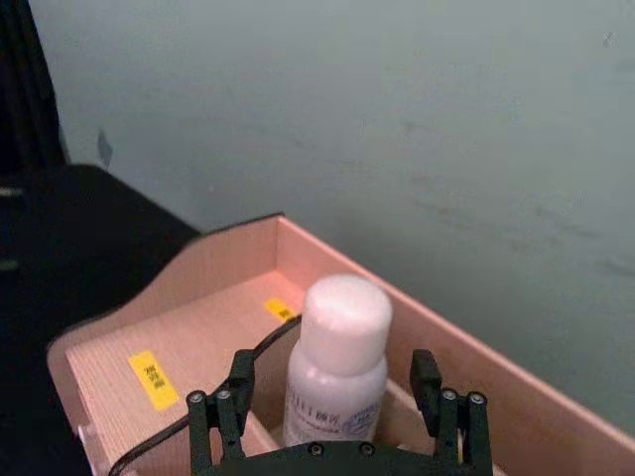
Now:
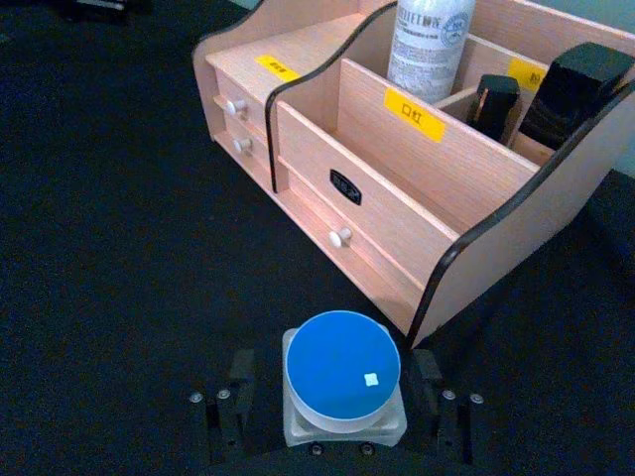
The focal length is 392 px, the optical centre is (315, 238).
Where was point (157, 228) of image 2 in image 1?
out of view
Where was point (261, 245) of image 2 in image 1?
out of view
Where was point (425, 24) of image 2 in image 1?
[319, 418]
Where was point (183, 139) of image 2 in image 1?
[35, 430]
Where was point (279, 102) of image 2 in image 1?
[128, 473]
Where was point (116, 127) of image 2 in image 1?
out of view
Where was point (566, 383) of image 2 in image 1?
out of view
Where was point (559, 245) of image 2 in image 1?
out of view
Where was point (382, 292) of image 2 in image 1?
out of view
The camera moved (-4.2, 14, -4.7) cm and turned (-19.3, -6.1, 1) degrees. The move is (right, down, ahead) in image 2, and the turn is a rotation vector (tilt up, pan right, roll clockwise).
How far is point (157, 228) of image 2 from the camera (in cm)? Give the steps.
Same point in image 1: out of view, so can't triangulate
Estimated depth ≈ 31.3 cm
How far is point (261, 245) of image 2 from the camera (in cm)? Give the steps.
Same point in image 1: out of view, so can't triangulate
Estimated depth ≈ 30.3 cm
